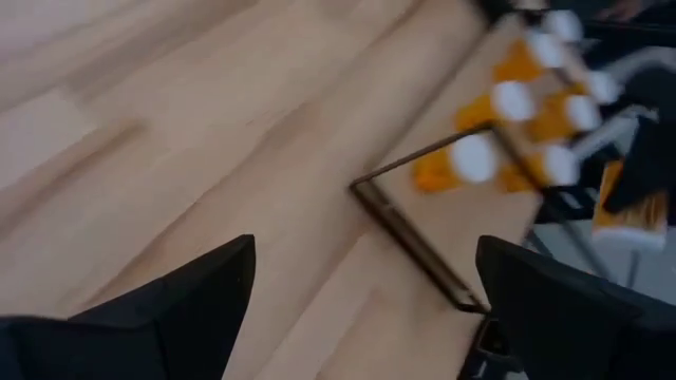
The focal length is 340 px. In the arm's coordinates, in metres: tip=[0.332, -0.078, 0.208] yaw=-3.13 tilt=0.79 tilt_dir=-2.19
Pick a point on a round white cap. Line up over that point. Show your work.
Round white cap: pixel (472, 157)
Where the gripper would land: (222, 273)
Offset right in the picture ~ 0.185 m
Offset up in the picture ~ 0.101 m
Picture right, in the arm's axes = (cos(yaw), sin(yaw)) = (cos(-3.13), sin(-3.13)) = (-1.000, -0.012)
Picture up, in the arm's axes = (-sin(yaw), cos(yaw)) = (0.012, -1.000)
Move = offset right * picture right + offset up * picture up = 0.185 * (-1.000, -0.012) + 0.101 * (0.012, -1.000) = (-0.184, -0.103) m
Target = tip + move = (0.332, -0.078) + (-0.184, -0.103) = (0.148, -0.181) m
Length of the move = sqrt((-0.184)**2 + (-0.103)**2) = 0.211 m
Lined up before the move (within 0.02 m)? 0.211 >= 0.02, so no
